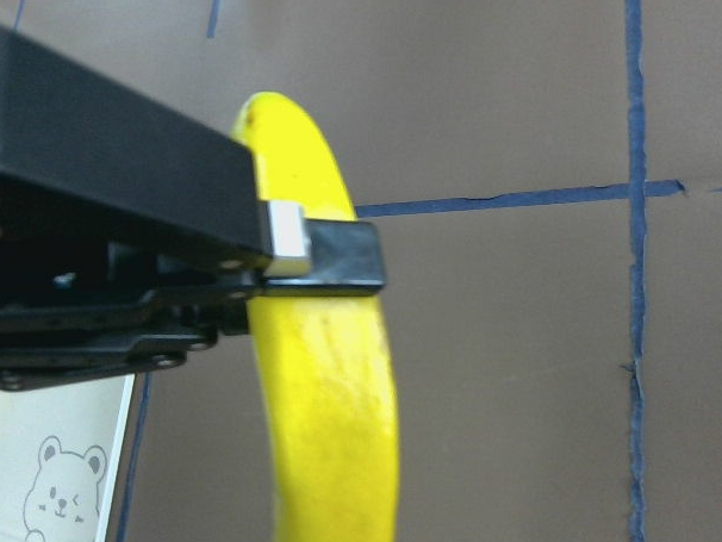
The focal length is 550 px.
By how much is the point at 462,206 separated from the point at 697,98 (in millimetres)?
158

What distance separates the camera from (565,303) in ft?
1.131

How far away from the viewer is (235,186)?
0.321 feet

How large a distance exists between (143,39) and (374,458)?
65.1 centimetres

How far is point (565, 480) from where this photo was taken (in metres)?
0.321

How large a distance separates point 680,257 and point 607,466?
0.421ft

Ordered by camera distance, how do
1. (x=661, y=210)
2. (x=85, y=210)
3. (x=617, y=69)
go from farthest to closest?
(x=617, y=69) → (x=661, y=210) → (x=85, y=210)

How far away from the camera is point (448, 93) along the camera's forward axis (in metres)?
0.422

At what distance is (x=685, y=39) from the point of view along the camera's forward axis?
0.347 meters

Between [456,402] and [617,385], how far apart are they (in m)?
0.099

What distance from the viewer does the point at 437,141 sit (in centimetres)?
41.7

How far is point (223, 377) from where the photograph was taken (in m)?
0.463

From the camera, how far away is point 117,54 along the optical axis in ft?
2.146

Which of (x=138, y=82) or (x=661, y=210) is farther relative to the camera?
(x=138, y=82)

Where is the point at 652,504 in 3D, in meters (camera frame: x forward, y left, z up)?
(0.298, -0.159, -0.128)

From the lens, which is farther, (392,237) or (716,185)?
(392,237)

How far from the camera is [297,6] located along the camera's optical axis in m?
0.525

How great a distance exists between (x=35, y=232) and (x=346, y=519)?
8.3 cm

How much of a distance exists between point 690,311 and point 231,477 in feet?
1.131

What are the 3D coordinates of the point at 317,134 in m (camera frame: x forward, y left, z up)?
(0.138, 0.011, 0.034)

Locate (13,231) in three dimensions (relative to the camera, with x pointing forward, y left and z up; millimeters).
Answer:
(77, 48, 5)

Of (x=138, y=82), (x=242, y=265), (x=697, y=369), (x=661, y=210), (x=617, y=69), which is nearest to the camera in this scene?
(x=242, y=265)

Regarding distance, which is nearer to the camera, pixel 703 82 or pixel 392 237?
pixel 703 82
